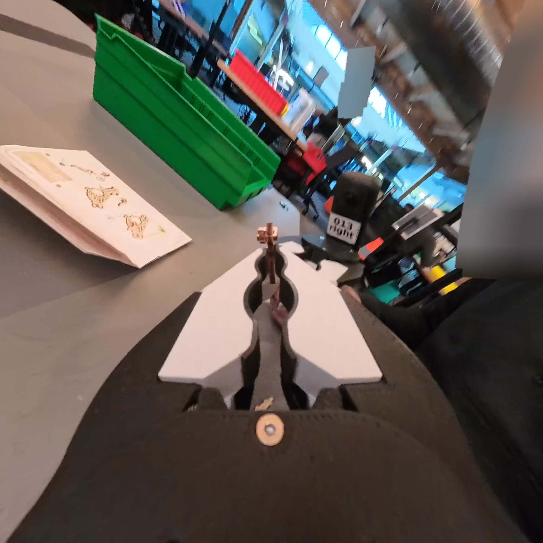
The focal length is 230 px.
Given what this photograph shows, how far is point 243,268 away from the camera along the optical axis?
0.358 ft

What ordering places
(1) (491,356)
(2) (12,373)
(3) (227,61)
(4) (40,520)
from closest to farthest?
(4) (40,520) < (2) (12,373) < (1) (491,356) < (3) (227,61)

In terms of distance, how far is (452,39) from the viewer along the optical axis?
3.02 m

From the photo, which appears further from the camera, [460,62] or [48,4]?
[460,62]

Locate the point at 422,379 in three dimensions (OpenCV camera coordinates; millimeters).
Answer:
(42, 30, 63)

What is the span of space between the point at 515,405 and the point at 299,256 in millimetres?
227

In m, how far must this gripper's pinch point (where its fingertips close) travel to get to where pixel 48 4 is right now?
0.81

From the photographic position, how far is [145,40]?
257.3 centimetres

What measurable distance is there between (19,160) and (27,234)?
0.09 m

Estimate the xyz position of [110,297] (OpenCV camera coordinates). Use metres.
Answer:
(-0.133, 0.022, 0.188)

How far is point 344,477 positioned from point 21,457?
6.42 inches

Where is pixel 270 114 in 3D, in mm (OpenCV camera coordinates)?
(-8, -1026, 1494)

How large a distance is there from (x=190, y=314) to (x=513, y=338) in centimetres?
31.4

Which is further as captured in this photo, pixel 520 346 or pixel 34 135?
pixel 34 135

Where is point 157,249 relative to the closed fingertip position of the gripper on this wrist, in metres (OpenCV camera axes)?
(-0.123, -0.008, 0.094)

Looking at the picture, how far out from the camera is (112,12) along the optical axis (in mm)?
2239

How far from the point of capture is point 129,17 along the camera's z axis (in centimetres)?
280.2

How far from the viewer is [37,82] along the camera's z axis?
0.30 metres

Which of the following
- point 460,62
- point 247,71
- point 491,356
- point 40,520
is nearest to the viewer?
point 40,520

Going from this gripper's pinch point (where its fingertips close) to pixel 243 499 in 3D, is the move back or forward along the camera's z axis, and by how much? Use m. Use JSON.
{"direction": "back", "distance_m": 0.112}

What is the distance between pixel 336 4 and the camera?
488.0 centimetres

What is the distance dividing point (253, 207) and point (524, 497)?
1.706ft

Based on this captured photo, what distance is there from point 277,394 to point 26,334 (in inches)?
8.03

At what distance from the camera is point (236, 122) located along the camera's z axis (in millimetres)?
504

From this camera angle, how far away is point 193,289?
0.25 m

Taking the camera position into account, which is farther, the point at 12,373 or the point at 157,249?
the point at 157,249

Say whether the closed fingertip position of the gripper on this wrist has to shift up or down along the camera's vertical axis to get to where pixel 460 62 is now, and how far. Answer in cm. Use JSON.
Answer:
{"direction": "up", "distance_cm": 285.0}
